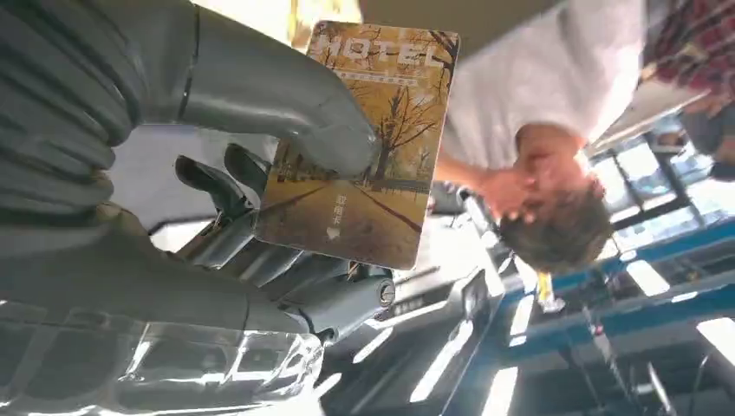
### Estimate the distance from the camera to the point at x=636, y=376.
5.7 ft.

### From this vantage point, how far off is the point at x=624, y=375?
5.7 ft.

### Estimate depth: the point at x=708, y=130.
7.4 ft.

### Please tell me the depth of the point at x=634, y=315 as seen from the camera.
10.6 ft.

### Straight-line distance, the point at x=624, y=375 to the point at x=708, y=130?
5.2 ft.

